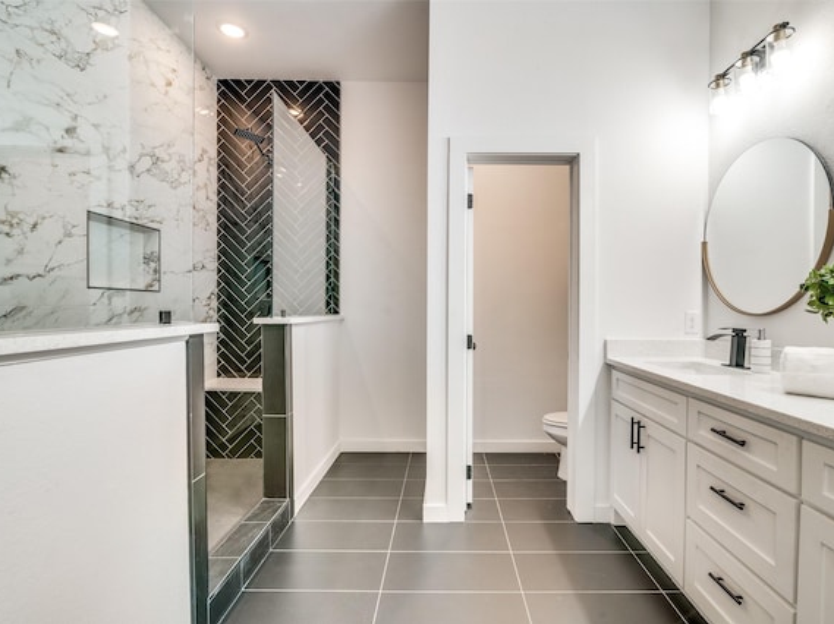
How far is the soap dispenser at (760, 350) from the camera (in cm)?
172.5
